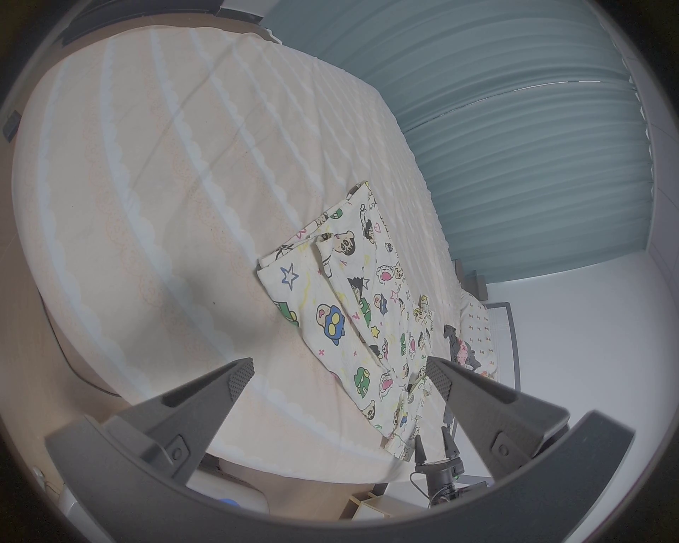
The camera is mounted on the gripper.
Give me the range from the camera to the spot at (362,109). ~50.6cm.
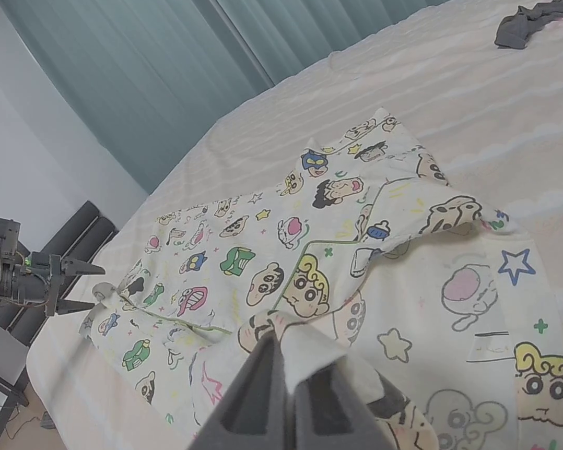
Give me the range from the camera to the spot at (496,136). ~21.6cm.
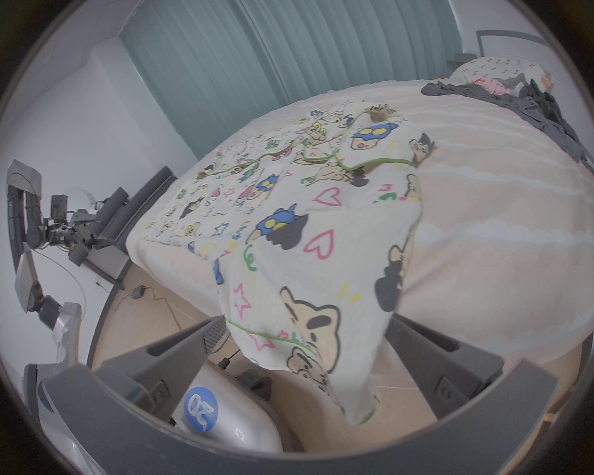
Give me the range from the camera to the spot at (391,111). ~20.9cm.
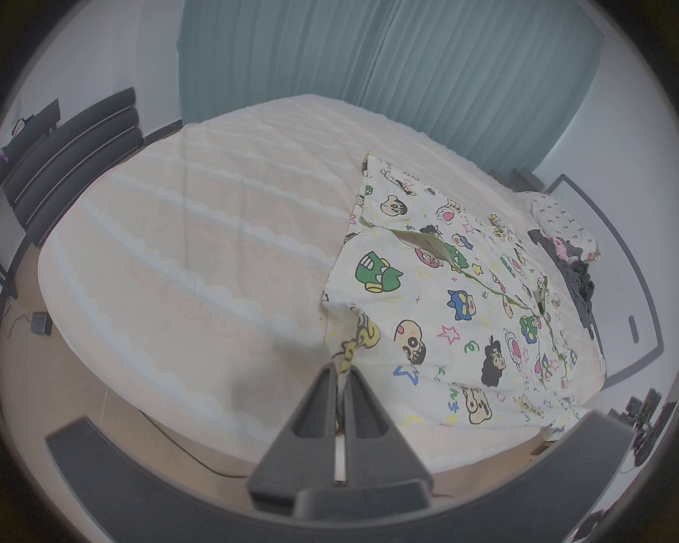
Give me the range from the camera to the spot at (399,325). ~14.4cm.
